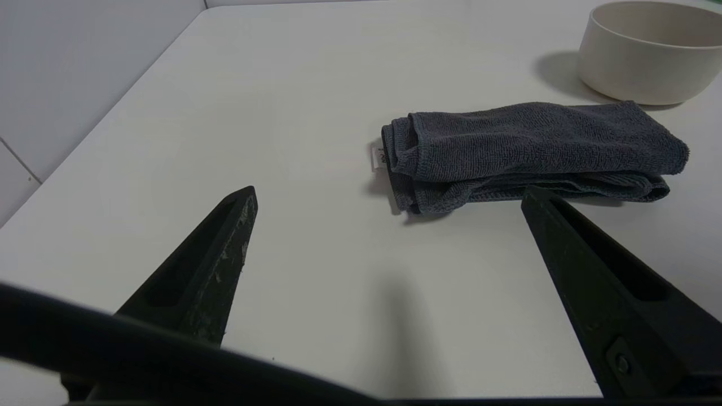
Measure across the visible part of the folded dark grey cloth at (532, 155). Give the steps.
Physical size: about 21.4 cm
Edges: (386, 164), (688, 146)
Size in the image = sqrt((688 - 386)^2 + (164 - 146)^2) = 303 px
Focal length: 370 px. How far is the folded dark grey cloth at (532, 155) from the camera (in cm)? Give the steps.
Distance from the camera = focal length * physical size / size in the image = 370 * 21.4 / 303 = 26.1 cm
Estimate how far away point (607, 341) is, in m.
0.09
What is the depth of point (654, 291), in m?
0.08
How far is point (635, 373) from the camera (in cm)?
7.8
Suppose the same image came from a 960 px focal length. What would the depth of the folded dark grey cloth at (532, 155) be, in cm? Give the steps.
Distance from the camera = focal length * physical size / size in the image = 960 * 21.4 / 303 = 67.8 cm
